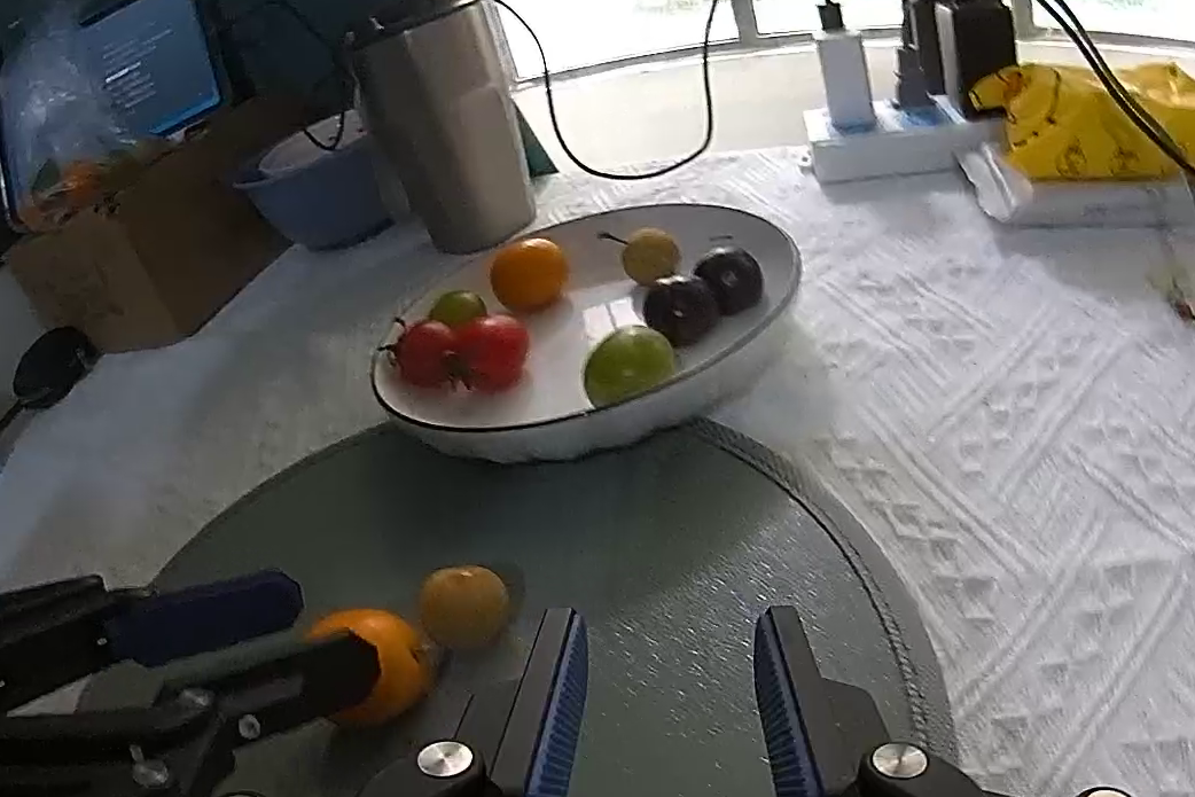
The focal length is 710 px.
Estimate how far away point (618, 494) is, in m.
0.228
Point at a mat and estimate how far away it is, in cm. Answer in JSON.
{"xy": [680, 518], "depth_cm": 21.4}
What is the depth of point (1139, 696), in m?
0.133
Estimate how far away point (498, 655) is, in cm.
19.0
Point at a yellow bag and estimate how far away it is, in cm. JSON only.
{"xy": [1104, 134], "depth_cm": 25.8}
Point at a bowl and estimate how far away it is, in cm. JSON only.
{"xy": [680, 404], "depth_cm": 21.8}
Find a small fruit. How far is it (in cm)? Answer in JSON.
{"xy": [465, 607], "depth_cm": 18.1}
